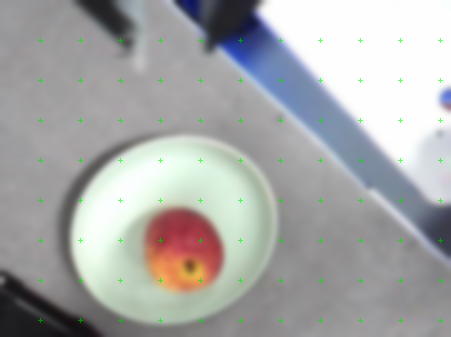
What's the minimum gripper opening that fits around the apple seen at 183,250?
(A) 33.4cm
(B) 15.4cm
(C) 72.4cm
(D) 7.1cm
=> D
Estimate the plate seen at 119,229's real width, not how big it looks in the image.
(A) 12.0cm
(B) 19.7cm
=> B
